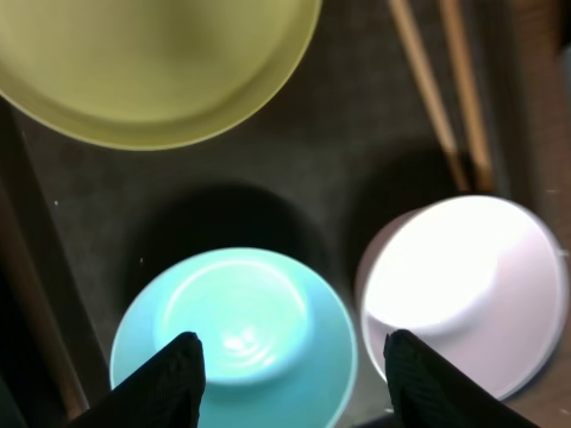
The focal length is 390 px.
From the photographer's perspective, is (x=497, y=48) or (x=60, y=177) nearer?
(x=60, y=177)

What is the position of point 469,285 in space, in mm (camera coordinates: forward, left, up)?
(248, -119, -47)

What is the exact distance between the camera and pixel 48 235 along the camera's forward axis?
0.695 ft

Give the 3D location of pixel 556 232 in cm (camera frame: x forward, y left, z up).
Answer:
(26.5, -18.9, -1.3)

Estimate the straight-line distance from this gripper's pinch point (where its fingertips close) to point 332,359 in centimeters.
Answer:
12.8

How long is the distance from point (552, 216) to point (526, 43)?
0.387 ft

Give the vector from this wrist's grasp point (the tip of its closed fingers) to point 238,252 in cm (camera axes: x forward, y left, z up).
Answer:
(11.3, 2.6, 1.3)

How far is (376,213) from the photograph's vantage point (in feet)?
0.79

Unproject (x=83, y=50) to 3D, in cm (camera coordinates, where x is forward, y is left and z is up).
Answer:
(20.4, 10.6, 8.6)

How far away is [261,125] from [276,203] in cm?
4.7

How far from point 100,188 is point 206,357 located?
11.6cm

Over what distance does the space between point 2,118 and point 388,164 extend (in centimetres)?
21.5

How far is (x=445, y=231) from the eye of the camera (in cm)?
23.6

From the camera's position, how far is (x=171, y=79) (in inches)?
8.39

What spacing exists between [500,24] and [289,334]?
0.776 ft

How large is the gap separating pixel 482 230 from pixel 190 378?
0.19 meters

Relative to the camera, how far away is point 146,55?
0.687ft

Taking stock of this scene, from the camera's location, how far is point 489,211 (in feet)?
0.68

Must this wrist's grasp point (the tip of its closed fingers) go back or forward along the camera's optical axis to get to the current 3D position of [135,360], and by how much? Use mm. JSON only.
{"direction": "forward", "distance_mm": 103}

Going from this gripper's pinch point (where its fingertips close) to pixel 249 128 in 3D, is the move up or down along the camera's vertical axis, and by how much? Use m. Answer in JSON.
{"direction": "up", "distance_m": 0.083}

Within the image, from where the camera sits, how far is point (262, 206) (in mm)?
230

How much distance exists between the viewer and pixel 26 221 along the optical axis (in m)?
0.21

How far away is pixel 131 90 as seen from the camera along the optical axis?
0.21 m

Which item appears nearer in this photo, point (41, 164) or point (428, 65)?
point (41, 164)

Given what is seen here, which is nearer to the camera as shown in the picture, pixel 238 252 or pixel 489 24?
pixel 238 252
